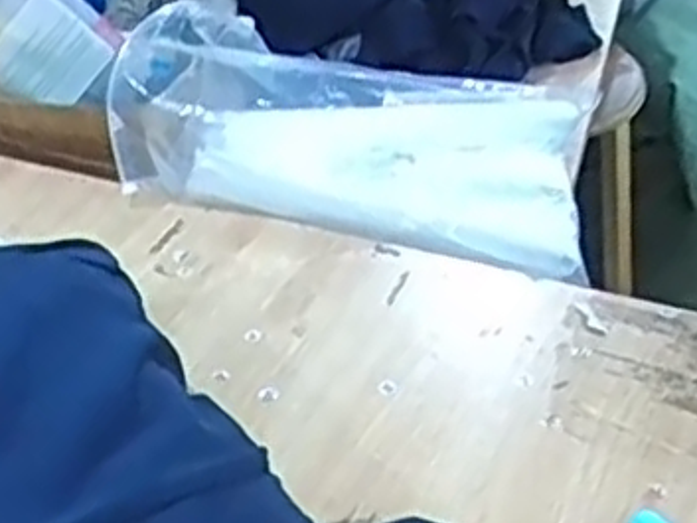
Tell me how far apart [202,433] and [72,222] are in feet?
1.197

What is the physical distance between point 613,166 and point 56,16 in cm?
76.4

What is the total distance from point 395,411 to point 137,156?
0.321 metres

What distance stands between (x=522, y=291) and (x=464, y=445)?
0.161 meters

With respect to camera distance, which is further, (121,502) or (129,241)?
(129,241)

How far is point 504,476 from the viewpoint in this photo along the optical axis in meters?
0.702

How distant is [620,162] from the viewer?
146.8cm

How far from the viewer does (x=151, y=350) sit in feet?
2.213

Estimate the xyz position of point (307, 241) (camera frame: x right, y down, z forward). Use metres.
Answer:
(-0.032, -0.015, 0.896)

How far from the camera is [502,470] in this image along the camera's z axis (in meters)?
0.706

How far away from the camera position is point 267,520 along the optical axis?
0.561 m

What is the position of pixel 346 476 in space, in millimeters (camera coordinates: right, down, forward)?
(-1, 130, 705)

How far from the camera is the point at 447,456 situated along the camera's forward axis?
2.326 ft

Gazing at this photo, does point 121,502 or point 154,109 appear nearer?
point 121,502

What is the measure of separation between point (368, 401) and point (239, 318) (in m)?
0.131

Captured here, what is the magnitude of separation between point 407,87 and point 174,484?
1.736ft

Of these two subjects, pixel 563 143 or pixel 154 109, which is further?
pixel 563 143

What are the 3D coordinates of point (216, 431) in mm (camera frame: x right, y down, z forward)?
(-69, 88, 606)

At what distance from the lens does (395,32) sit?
1123mm

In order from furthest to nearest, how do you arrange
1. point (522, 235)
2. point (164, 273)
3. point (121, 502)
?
point (522, 235) > point (164, 273) > point (121, 502)

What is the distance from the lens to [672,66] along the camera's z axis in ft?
5.560

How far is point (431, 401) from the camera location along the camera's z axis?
0.754 metres

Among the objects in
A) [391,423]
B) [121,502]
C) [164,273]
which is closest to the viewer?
[121,502]
